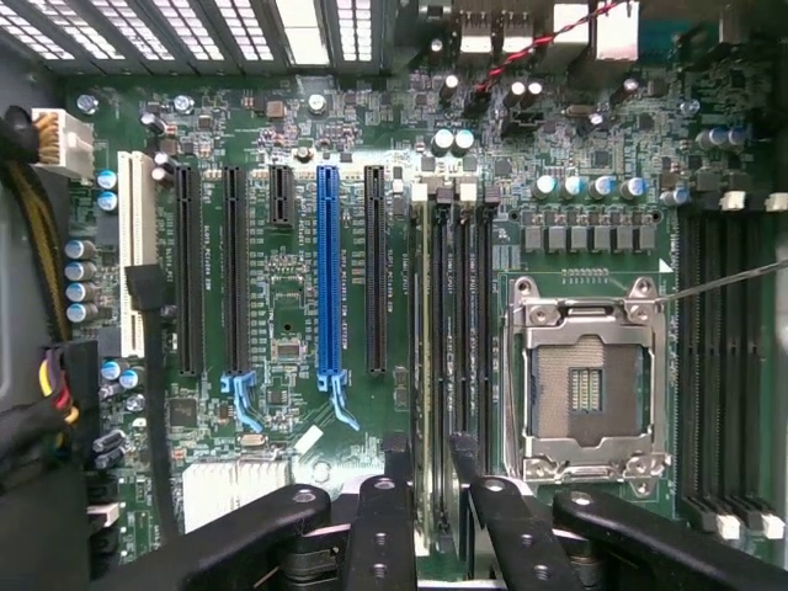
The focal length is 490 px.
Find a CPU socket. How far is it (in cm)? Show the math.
Pixel: (592, 372)
Edges: (588, 298), (588, 480)
Span in pixels = 480 - 298 = 182 px
Actual span ≈ 8.3 cm
Distance = focal length * actual span / span in pixels = 490 * 8.3 / 182 = 22.3 cm
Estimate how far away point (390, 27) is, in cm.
18.0
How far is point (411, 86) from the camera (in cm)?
21.7
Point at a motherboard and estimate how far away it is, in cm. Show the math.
Pixel: (392, 257)
Edges: (78, 330), (764, 309)
Span in pixels = sqrt((764 - 78)^2 + (330 - 309)^2) = 686 px
Actual span ≈ 31.2 cm
Distance = focal length * actual span / span in pixels = 490 * 31.2 / 686 = 22.3 cm
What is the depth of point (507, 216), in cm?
21.9
